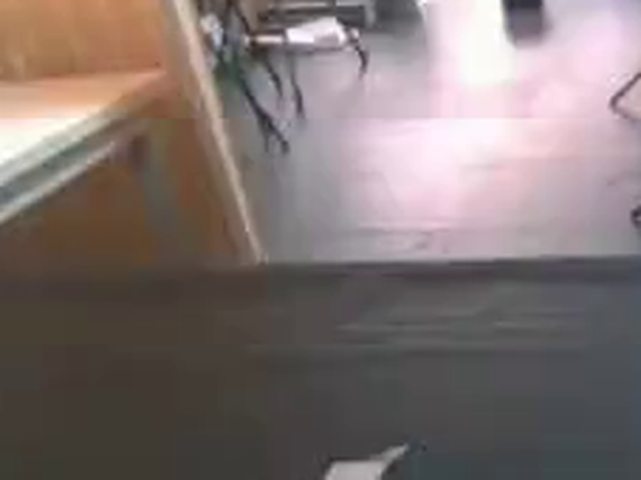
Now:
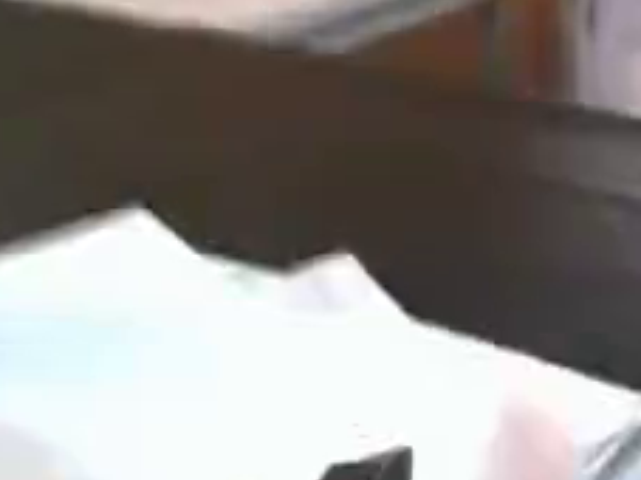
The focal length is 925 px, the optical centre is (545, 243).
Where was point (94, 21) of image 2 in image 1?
out of view
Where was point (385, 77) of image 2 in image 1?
out of view
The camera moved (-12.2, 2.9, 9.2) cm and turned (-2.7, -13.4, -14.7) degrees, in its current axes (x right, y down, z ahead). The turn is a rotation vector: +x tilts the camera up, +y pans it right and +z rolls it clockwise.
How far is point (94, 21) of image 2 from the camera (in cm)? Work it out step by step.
Same point in image 1: out of view, so can't triangulate
Depth ≈ 80.0 cm
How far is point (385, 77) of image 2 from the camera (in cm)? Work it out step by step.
Same point in image 1: out of view, so can't triangulate
Depth ≈ 66.8 cm
